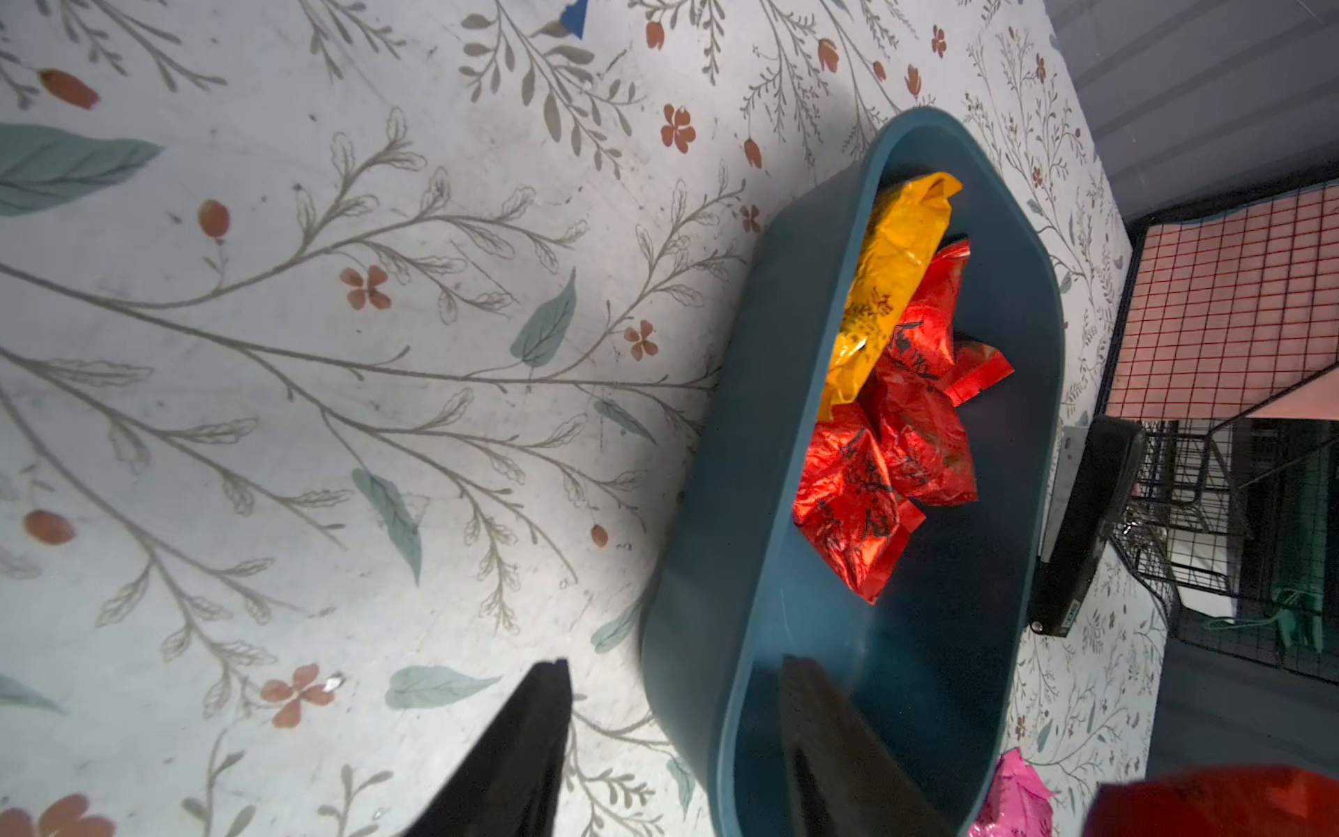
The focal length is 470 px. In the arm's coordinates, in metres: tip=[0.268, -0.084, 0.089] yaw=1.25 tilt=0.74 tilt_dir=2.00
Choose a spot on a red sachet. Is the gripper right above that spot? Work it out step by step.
Red sachet: pixel (858, 521)
Where the gripper would land: (544, 579)
Error right in the picture ~ 0.120 m
Error up in the picture ~ 0.011 m
Picture right, in the arm's axes = (cos(yaw), sin(yaw)) = (cos(1.25), sin(1.25)) = (0.315, 0.949)
Picture up, in the arm's axes = (-sin(yaw), cos(yaw)) = (-0.949, 0.315)
Move = error right * picture right + error up * picture up = 0.120 * (0.315, 0.949) + 0.011 * (-0.949, 0.315) = (0.027, 0.117) m
New position = tip + move = (0.268, -0.084) + (0.027, 0.117) = (0.295, 0.033) m
Distance to move = sqrt(0.027**2 + 0.117**2) = 0.120 m
Lined up (within 0.02 m)? 0.120 >= 0.02, so no
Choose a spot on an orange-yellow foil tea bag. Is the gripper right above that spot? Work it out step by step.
Orange-yellow foil tea bag: pixel (909, 219)
Where the gripper would land: (544, 579)
Error right in the picture ~ 0.107 m
Error up in the picture ~ 0.115 m
Picture right, in the arm's axes = (cos(yaw), sin(yaw)) = (cos(1.25), sin(1.25)) = (0.315, 0.949)
Picture up, in the arm's axes = (-sin(yaw), cos(yaw)) = (-0.949, 0.315)
Move = error right * picture right + error up * picture up = 0.107 * (0.315, 0.949) + 0.115 * (-0.949, 0.315) = (-0.075, 0.138) m
New position = tip + move = (0.268, -0.084) + (-0.075, 0.138) = (0.193, 0.054) m
Distance to move = sqrt((-0.075)**2 + 0.138**2) = 0.157 m
Lined up (within 0.02 m)? 0.157 >= 0.02, so no
